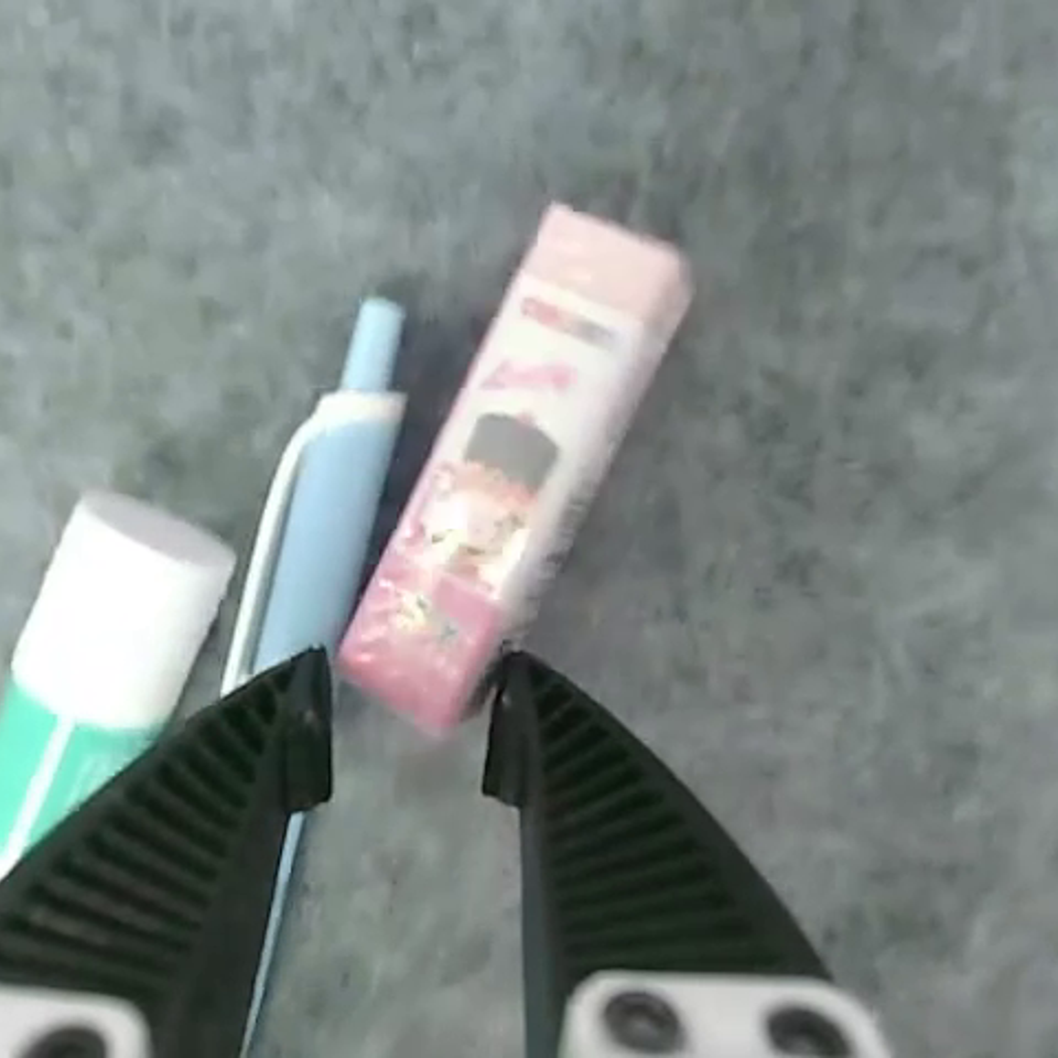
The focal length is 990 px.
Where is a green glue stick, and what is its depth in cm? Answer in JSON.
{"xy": [54, 706], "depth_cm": 12.3}
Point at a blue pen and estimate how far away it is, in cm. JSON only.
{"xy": [318, 510], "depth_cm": 13.0}
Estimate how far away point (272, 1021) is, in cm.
14.6
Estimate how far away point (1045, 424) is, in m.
0.13
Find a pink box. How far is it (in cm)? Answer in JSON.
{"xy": [521, 497], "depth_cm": 12.0}
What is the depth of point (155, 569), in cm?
12.3
